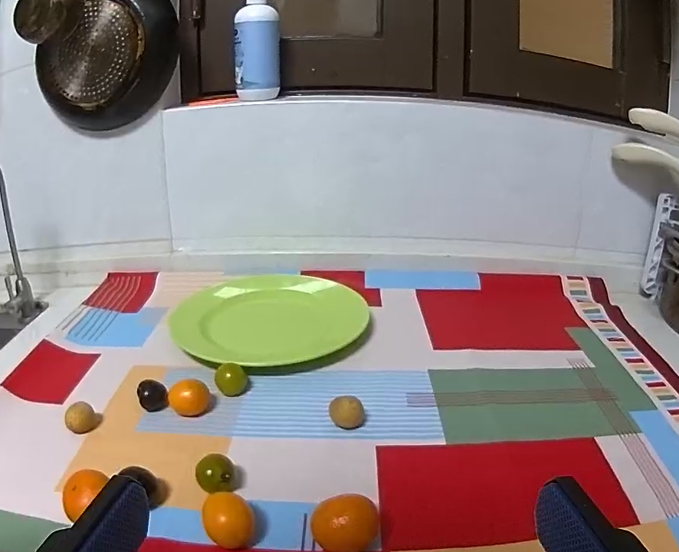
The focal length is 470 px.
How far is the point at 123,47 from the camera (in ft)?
1.641

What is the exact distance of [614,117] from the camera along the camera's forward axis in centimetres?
61.8

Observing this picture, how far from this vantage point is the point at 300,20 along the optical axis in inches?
23.92

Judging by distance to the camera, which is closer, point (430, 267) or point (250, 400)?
point (250, 400)

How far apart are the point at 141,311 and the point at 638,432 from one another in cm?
56.3

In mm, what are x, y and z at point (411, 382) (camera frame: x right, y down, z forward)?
(66, 95, 417)

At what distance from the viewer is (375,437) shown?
0.346 m

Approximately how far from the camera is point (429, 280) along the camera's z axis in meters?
0.617

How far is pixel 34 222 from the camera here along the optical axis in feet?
2.065

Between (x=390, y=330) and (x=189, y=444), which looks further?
(x=390, y=330)

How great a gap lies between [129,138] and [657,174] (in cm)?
75.6

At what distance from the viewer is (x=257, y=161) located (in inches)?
23.61

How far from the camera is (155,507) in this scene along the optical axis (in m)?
0.271

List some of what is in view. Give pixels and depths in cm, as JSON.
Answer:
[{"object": "empty green plate", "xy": [269, 320], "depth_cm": 52.1}]

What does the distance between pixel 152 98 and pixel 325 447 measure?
19.10 inches

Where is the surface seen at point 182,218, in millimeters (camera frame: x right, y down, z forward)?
(-217, -84, 629)

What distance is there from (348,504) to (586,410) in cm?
25.3

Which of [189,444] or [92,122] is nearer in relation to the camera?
[189,444]
